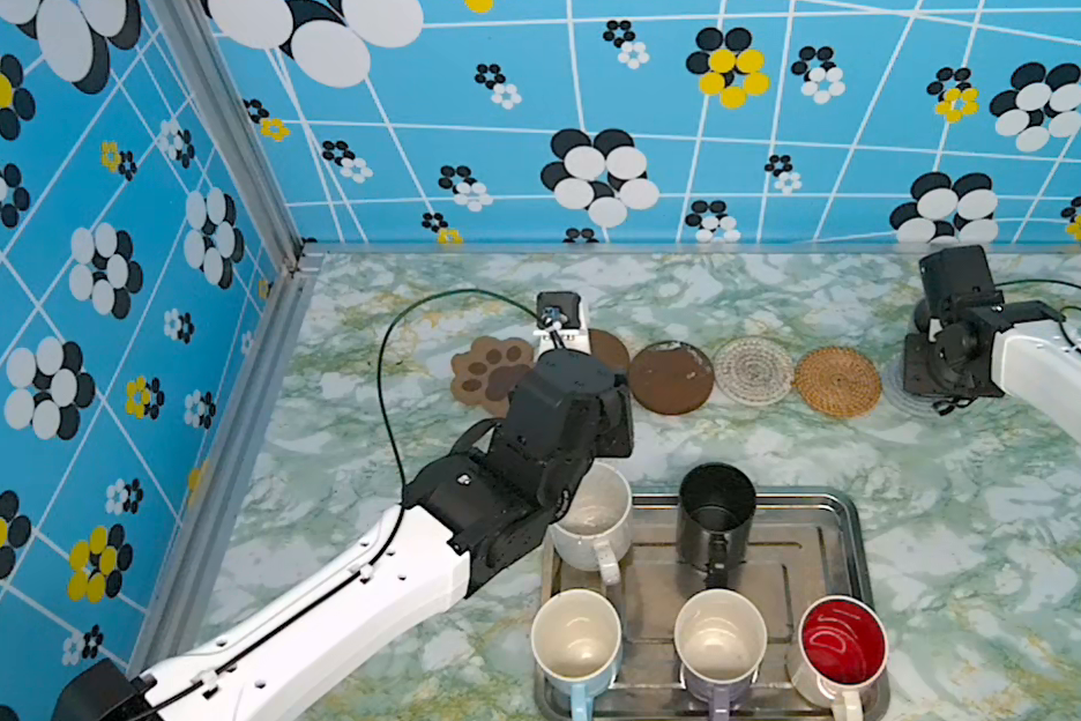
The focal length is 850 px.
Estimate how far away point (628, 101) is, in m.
1.08
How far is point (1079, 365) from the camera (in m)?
0.63
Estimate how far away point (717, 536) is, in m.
0.87
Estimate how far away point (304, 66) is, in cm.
104.6
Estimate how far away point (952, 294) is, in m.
0.79
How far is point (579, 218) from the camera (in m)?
1.24
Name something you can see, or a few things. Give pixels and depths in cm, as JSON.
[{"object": "black metal mug", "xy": [717, 502], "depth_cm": 91.8}, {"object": "dark brown round wooden coaster", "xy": [606, 349], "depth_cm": 111.3}, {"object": "white ceramic mug", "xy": [601, 517], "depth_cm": 95.0}, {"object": "rusty brown round coaster", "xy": [671, 376], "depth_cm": 108.9}, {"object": "tan rattan round coaster", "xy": [836, 381], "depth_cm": 108.0}, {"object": "multicolour woven round coaster", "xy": [751, 372], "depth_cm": 108.5}]
